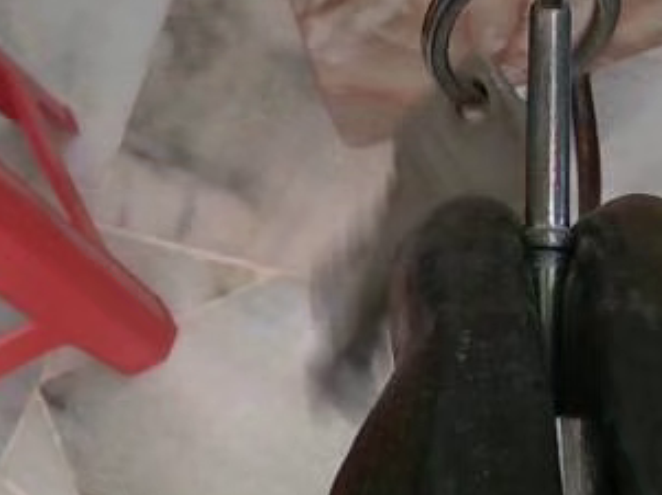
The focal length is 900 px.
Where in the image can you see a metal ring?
[524, 27]

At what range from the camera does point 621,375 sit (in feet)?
0.213

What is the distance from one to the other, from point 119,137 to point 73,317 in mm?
297

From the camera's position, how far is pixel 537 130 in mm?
103

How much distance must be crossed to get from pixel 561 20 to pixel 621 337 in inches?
2.07

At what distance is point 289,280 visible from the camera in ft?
2.937

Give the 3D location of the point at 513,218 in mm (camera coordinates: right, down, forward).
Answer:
(19, -3, 92)

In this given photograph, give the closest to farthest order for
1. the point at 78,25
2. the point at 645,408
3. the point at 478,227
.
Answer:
1. the point at 645,408
2. the point at 478,227
3. the point at 78,25

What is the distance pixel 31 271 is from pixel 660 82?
64.1 cm

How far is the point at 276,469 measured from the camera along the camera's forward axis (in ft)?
2.674

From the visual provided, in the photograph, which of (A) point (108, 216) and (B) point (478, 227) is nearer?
(B) point (478, 227)

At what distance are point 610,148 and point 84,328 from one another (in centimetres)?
53.1

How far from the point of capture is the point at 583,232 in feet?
0.292

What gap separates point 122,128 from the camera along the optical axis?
1017mm

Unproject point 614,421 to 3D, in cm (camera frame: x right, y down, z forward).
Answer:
(2.0, 1.3, 6.2)

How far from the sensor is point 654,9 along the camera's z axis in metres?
0.617

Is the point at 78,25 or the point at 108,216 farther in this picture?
the point at 78,25

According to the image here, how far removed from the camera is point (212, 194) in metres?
0.957
